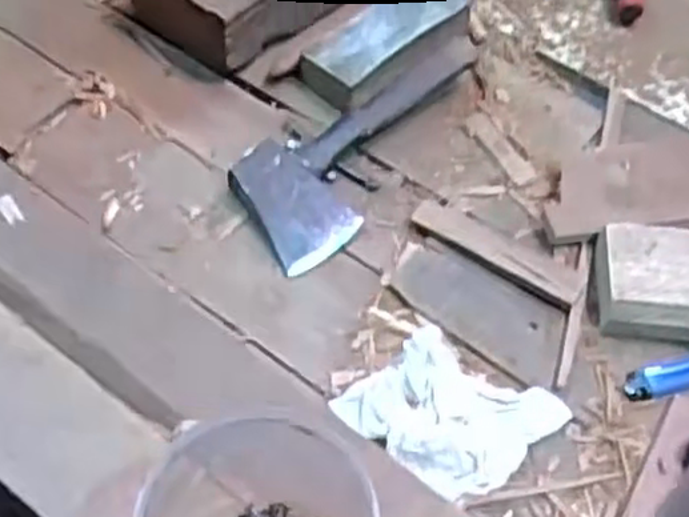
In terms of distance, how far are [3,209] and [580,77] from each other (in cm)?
55.7

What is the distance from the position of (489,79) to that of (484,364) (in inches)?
11.83

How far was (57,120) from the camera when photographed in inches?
31.76

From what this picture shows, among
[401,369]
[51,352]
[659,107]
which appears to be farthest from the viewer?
[659,107]

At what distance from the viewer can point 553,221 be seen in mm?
763

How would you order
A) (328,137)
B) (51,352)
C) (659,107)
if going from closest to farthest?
(51,352) < (328,137) < (659,107)

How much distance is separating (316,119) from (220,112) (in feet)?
0.289

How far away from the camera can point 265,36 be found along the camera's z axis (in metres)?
0.847

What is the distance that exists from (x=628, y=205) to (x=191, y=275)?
38.5 cm

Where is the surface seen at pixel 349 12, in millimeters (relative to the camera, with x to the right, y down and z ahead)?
(5, -230, 852)

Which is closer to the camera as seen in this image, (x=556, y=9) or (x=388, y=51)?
(x=388, y=51)

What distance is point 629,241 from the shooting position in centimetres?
72.8

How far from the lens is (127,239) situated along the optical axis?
0.745m

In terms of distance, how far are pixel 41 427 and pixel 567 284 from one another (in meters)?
0.414

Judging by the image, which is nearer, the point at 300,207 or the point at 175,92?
the point at 300,207

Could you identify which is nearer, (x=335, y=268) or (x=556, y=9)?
(x=335, y=268)

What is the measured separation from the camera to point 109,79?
834 millimetres

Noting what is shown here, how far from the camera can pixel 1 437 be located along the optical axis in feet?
1.698

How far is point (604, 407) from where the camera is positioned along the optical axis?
687 mm

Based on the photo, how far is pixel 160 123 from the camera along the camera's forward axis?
811 millimetres

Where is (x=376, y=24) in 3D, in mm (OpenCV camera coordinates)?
(30, -216, 839)

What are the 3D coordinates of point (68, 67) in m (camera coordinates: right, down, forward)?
(-0.255, -0.177, 0.843)

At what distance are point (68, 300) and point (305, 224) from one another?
9.16 inches
